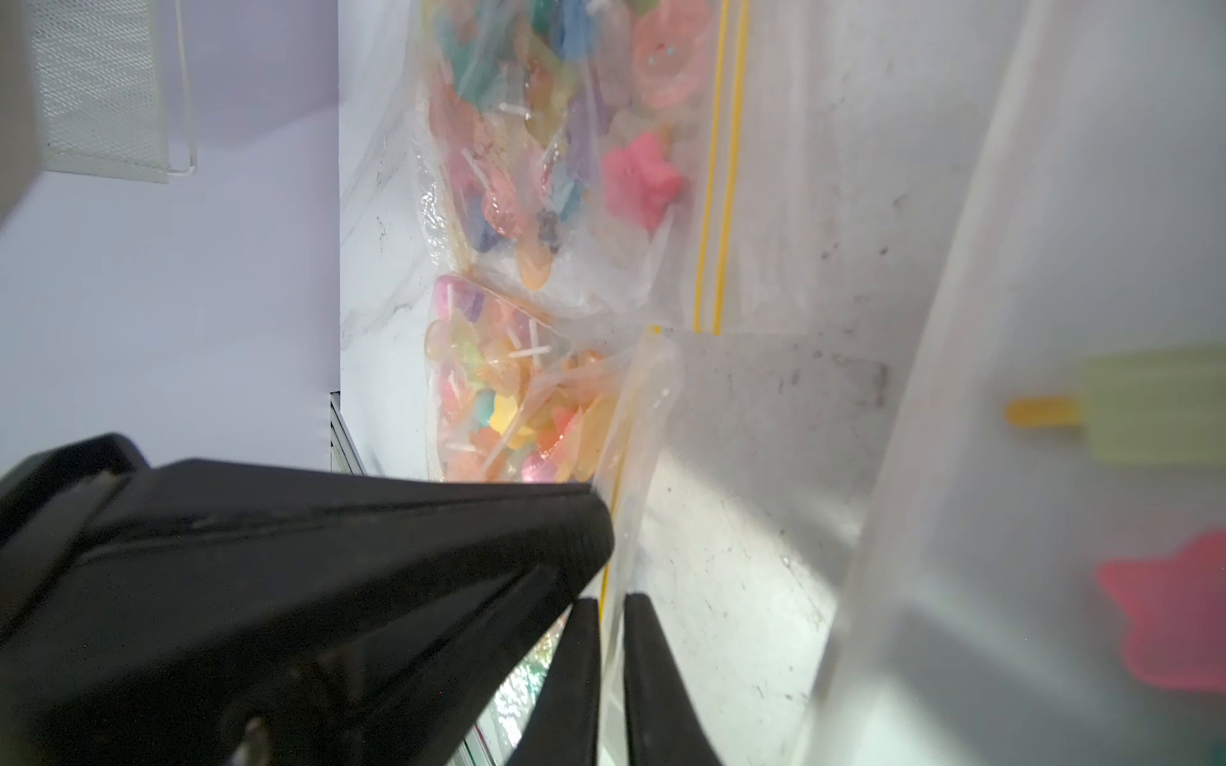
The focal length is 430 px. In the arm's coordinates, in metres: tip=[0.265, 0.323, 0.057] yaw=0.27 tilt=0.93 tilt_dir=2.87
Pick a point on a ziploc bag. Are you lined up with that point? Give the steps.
Ziploc bag: pixel (559, 94)
Where the gripper would land, going straight down: (717, 560)
Offset right in the picture ≈ -0.051 m
Offset up in the picture ≈ 0.135 m
Picture right, in the arm's axes = (cos(yaw), sin(yaw)) = (cos(0.27), sin(0.27)) = (0.964, 0.267)
Picture up, in the arm's axes = (-sin(yaw), cos(yaw)) = (-0.267, 0.964)
Move = offset right * picture right + offset up * picture up = -0.051 * (0.964, 0.267) + 0.135 * (-0.267, 0.964) = (-0.085, 0.117) m
New position = tip + move = (0.265, 0.323) + (-0.085, 0.117) = (0.180, 0.440) m
Distance to move = sqrt((-0.085)^2 + 0.117^2) = 0.145 m
Lined up (within 0.02 m)? 0.145 >= 0.02, so no
